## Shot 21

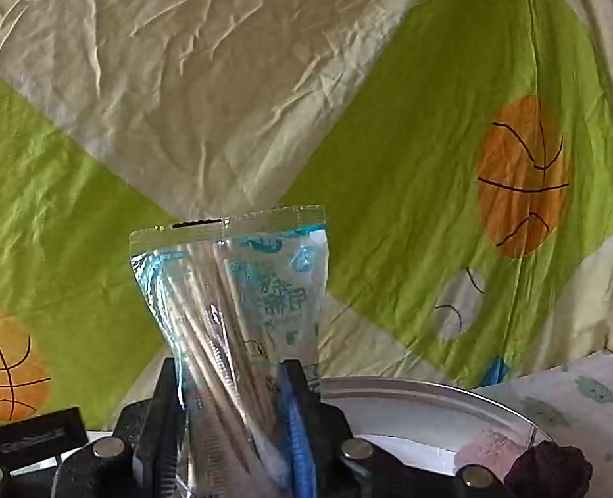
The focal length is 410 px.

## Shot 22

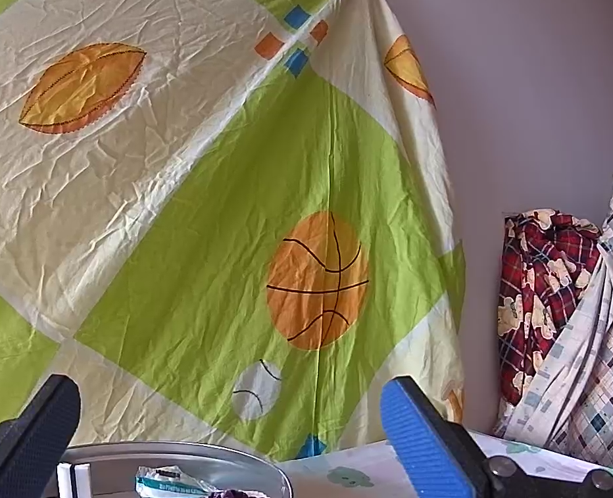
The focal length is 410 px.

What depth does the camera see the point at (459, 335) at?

around 0.582m

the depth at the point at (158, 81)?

around 0.428m

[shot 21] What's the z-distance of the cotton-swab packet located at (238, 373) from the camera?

around 0.103m

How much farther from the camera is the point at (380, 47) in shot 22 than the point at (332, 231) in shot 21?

0.246m

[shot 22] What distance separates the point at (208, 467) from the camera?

around 0.345m

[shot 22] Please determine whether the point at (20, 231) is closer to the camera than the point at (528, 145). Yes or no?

yes

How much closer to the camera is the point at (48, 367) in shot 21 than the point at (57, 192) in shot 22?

0.077m

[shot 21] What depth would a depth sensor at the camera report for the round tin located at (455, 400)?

around 0.288m

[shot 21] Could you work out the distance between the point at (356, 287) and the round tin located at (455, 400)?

around 0.132m

